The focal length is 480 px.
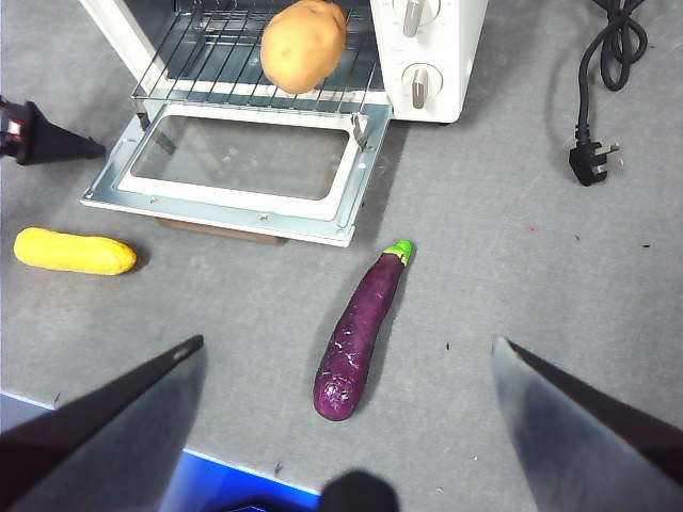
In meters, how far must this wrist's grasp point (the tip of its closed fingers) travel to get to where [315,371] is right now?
0.28

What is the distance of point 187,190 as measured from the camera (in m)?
0.48

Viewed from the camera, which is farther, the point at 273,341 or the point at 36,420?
the point at 273,341

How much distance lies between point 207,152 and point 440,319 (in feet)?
1.08

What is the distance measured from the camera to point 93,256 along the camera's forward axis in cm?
46.4

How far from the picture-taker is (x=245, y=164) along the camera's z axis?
1.747 feet

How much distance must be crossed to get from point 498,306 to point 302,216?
0.19m

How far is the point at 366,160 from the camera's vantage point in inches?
18.04

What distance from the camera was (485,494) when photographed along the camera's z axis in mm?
335

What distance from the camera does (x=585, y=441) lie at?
90mm

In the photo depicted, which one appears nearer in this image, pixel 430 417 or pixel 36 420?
pixel 36 420

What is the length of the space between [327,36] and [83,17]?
531 mm

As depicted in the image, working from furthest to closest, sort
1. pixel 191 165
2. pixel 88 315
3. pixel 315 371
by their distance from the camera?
pixel 191 165 > pixel 88 315 > pixel 315 371

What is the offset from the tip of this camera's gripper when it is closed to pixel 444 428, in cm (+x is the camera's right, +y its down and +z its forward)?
(7.0, 10.4, 22.7)

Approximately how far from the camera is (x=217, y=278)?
464mm

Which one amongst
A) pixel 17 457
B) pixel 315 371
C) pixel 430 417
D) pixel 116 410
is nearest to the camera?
pixel 17 457

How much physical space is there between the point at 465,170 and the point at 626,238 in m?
0.15

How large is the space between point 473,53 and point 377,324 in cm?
29.0

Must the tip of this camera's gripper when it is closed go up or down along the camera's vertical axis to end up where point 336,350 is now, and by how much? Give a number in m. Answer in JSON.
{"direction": "down", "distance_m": 0.048}

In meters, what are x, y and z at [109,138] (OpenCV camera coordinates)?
(-0.294, -0.142, 0.591)

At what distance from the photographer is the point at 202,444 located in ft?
1.27

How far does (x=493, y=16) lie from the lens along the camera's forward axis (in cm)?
56.7

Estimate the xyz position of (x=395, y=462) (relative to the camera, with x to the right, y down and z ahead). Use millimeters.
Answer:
(33, 153, 355)

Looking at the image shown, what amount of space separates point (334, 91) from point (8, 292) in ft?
1.30

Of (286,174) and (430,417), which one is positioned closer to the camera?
(430,417)

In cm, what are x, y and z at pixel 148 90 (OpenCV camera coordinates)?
(-23.2, -19.0, 55.8)

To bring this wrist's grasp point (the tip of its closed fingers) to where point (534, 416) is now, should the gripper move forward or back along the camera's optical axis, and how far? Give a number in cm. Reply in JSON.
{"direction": "back", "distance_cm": 2.6}
